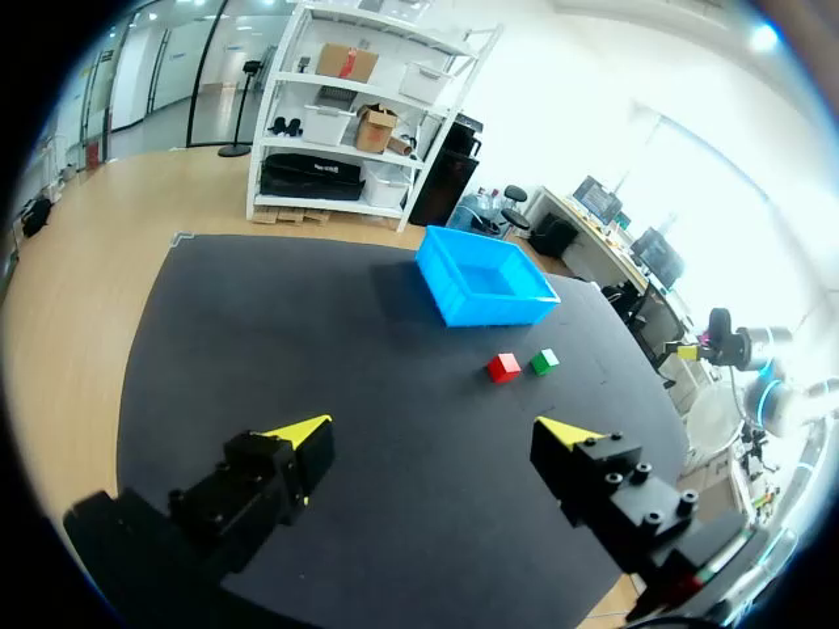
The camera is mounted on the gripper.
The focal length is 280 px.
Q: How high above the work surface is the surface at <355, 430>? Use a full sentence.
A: The surface at <355, 430> is 0.0 inches above the work surface.
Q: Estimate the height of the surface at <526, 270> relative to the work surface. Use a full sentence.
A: The surface at <526, 270> is 2.1 inches above the work surface.
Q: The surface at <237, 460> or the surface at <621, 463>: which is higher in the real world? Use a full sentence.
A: The one that's higher is the surface at <621, 463>.
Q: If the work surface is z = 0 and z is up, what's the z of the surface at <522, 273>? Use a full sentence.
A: Measured up from the work surface, the surface at <522, 273> is at 1.7 inches.
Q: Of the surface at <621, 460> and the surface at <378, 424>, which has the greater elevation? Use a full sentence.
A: Of the surface at <621, 460> and the surface at <378, 424>, the surface at <621, 460> is higher.
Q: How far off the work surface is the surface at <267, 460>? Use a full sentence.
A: The surface at <267, 460> is 7.1 inches above the work surface.
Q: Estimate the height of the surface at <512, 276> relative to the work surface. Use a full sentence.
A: Measured up from the work surface, the surface at <512, 276> is at 0.8 inches.
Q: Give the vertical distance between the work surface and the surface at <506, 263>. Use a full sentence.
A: The surface at <506, 263> is 1.1 inches above the work surface.
